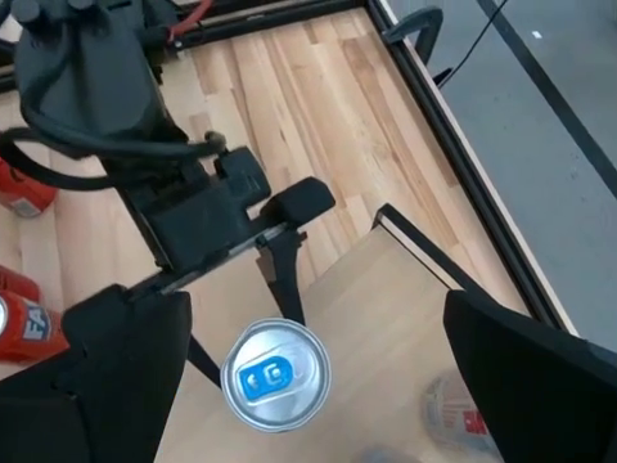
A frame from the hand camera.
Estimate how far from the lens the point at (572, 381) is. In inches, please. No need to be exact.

3 in.

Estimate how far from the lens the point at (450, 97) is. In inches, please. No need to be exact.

68 in.

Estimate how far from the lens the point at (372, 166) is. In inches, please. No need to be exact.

23 in.

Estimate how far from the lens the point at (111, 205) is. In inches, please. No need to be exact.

21 in.

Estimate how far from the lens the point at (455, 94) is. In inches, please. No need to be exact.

69 in.

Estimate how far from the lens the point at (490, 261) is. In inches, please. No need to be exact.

21 in.

